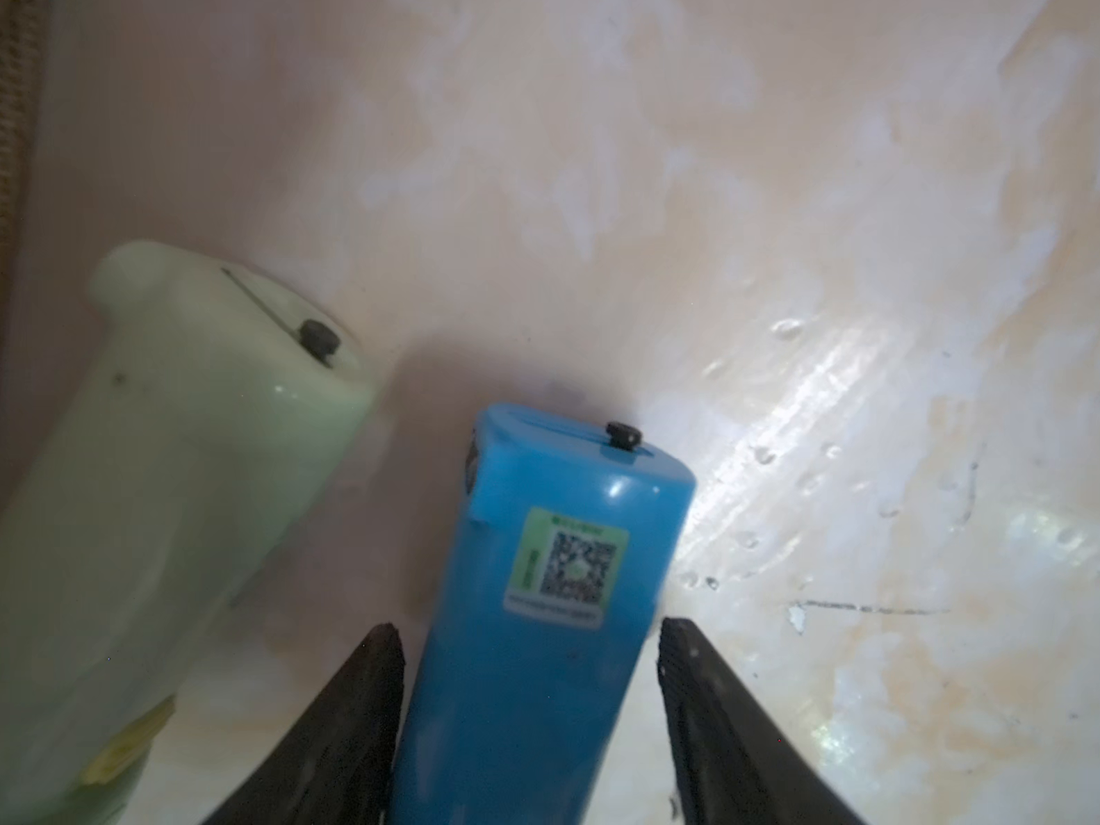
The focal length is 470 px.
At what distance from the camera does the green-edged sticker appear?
68 mm.
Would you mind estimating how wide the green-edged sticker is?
15 mm.
